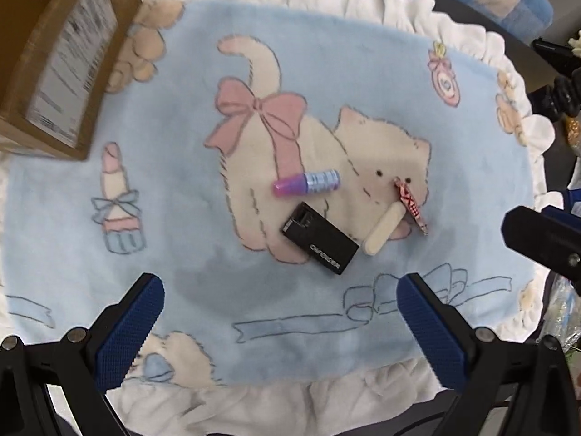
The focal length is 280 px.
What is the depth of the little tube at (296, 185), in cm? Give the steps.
Actual size ≈ 5.7 cm
Opposite edges: (273, 189), (339, 178)
Apparent size = sqrt((339 - 273)^2 + (189 - 178)^2) = 67 px
Depth = focal length * actual size / apparent size = 280 * 5.7 / 67 = 23.8 cm
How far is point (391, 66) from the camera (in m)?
0.29
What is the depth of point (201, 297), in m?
0.22
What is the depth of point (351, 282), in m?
0.24
